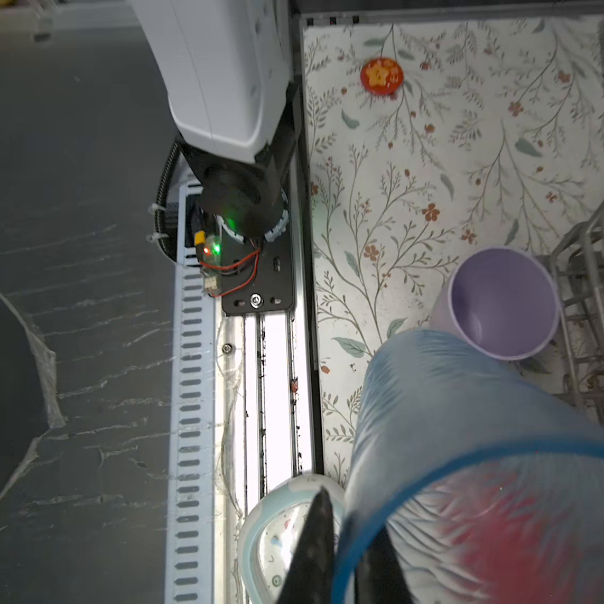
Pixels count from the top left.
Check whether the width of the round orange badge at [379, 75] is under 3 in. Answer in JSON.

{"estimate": true}

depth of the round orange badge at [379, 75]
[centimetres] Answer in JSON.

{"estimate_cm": 41.2}

